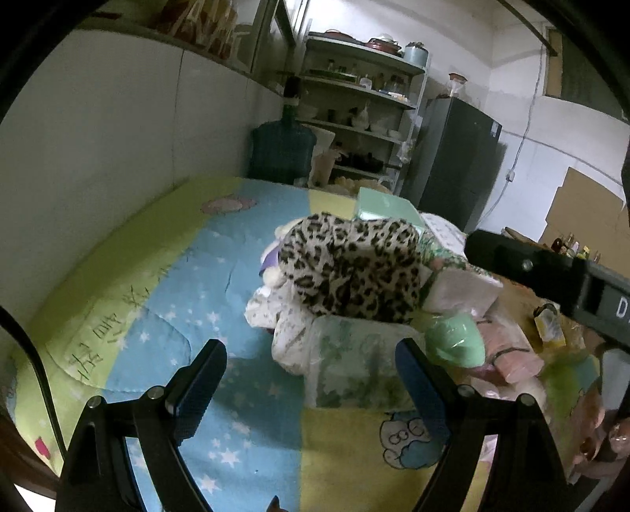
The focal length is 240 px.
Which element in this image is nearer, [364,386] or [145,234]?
[364,386]

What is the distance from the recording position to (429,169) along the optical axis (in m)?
1.65

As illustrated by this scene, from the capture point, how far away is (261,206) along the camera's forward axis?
33.9 centimetres

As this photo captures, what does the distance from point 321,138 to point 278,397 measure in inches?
52.05

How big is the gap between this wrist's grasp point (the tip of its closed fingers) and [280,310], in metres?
0.04

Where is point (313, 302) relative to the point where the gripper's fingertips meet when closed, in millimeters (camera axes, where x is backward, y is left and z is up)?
(-26, 0, 16)

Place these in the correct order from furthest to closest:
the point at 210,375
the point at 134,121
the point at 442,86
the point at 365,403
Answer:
the point at 442,86 → the point at 134,121 → the point at 365,403 → the point at 210,375

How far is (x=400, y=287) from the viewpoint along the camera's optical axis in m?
0.16

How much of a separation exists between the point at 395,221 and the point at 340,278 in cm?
5.9

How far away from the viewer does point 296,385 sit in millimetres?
139

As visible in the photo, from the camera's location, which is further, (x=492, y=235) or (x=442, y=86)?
(x=442, y=86)

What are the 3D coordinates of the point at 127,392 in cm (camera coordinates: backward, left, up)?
(-10.2, 11.4, -7.3)

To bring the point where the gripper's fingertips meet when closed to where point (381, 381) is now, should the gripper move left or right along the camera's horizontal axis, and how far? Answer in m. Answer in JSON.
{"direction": "right", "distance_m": 0.038}

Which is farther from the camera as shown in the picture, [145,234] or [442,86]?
[442,86]

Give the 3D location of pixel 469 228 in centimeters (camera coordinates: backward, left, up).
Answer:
(-195.6, -152.5, 44.3)

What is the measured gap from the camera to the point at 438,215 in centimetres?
187.8

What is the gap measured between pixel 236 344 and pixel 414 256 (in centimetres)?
14.3

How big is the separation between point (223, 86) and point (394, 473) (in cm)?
72.4

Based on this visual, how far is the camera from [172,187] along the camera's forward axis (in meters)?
0.37

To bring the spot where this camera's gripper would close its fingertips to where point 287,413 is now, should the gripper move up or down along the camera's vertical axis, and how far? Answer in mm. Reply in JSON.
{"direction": "down", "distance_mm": 46}

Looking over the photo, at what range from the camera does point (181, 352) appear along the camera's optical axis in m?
0.14

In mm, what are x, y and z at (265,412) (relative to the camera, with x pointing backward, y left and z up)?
(-120, 27, -80)

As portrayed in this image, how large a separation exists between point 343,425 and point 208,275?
16.4 cm

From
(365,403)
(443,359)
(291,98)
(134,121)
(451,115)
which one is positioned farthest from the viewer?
(451,115)

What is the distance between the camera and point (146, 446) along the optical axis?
0.04 metres

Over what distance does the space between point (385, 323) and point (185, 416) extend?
0.12 m

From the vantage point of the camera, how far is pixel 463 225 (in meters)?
1.95
